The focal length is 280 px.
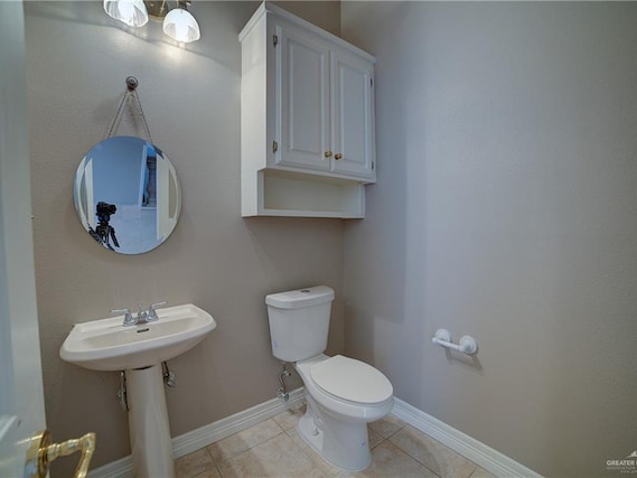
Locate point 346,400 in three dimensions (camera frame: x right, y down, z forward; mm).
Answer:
(126, 733, 1280)

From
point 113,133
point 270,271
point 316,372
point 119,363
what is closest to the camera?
point 119,363

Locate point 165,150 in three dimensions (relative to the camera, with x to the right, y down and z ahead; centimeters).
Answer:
(-77, -45, 139)

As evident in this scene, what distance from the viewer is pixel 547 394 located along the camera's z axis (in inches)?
49.0

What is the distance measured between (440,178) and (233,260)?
1254mm

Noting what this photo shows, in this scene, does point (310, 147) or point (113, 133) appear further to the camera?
point (310, 147)

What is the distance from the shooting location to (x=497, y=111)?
1353mm

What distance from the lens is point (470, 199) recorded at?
1448mm

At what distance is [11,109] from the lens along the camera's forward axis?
0.38 metres

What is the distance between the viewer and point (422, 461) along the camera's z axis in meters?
1.46

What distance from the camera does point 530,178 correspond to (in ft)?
4.16

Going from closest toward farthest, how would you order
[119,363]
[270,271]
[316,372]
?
[119,363] → [316,372] → [270,271]

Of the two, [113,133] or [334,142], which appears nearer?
[113,133]

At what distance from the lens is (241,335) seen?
166 centimetres

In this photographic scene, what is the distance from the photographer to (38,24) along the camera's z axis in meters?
1.11

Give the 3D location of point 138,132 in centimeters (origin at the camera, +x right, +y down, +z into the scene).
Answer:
(-86, -51, 132)

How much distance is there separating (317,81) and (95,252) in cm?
142

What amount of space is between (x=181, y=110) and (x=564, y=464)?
2.39m

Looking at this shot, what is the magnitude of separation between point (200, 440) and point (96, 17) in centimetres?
213

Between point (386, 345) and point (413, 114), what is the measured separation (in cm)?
145

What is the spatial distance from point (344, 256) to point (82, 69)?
177 cm

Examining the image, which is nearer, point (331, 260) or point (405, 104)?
point (405, 104)

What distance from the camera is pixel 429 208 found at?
1.61m
